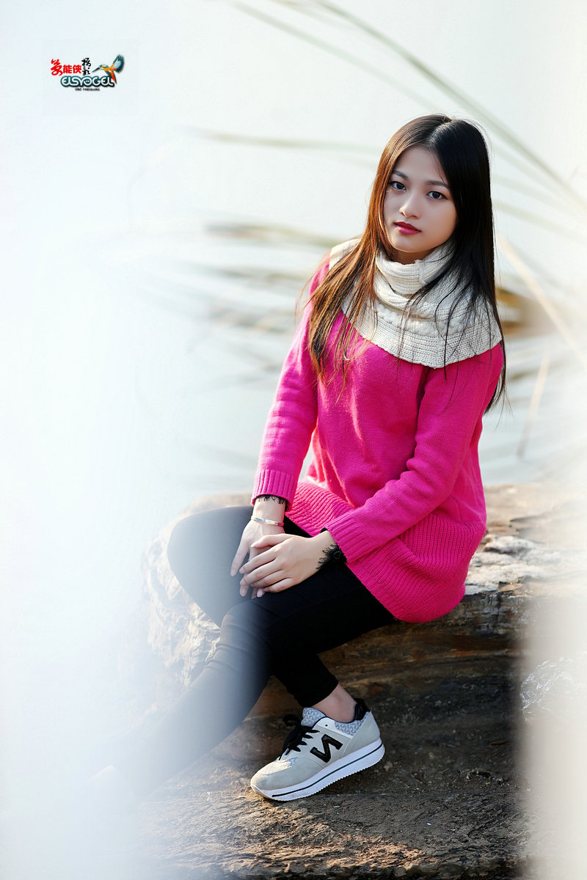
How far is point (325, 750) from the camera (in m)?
5.17
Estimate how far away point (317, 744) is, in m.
5.17
